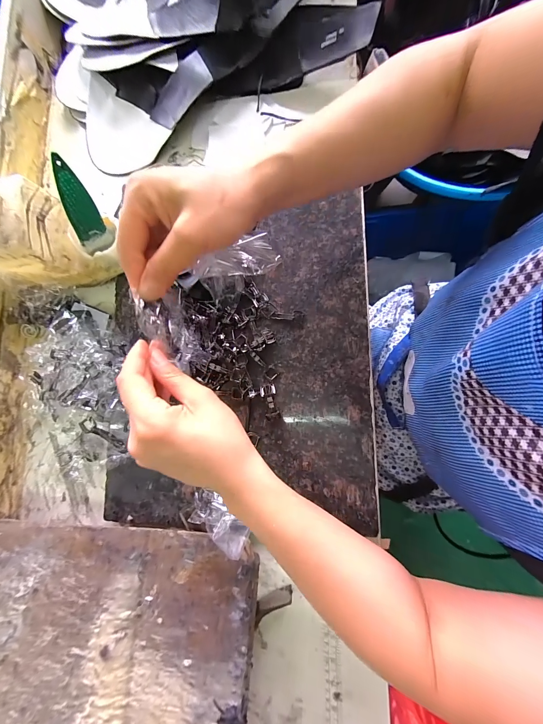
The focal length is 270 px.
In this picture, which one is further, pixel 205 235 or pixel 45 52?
pixel 45 52

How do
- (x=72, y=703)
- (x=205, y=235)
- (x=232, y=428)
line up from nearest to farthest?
(x=205, y=235) → (x=232, y=428) → (x=72, y=703)

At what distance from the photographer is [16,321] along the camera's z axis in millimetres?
437

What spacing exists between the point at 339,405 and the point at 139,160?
1.628 feet

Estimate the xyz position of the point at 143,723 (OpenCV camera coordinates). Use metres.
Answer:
(-0.138, 0.388, 0.293)

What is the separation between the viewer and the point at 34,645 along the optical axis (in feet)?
0.987

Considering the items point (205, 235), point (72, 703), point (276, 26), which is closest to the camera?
point (205, 235)

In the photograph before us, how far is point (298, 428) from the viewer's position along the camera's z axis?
0.345 m

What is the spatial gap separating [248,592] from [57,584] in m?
0.219

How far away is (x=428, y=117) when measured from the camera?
9.34 inches

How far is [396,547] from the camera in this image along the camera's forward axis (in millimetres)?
1043

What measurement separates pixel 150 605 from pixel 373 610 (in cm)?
25.9

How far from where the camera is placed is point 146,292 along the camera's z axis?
21.0 centimetres

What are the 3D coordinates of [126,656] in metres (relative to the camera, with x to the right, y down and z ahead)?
(-0.160, 0.325, 0.301)

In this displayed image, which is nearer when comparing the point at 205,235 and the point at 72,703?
the point at 205,235

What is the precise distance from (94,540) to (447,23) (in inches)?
46.55

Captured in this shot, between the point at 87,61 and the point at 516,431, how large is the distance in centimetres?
73.7

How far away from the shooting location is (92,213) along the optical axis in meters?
0.360

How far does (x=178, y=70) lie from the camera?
420 millimetres

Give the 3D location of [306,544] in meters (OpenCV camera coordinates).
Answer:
(0.026, 0.135, 0.201)

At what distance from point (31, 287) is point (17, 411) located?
196mm

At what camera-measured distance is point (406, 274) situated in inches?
36.75

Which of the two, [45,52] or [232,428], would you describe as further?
[45,52]
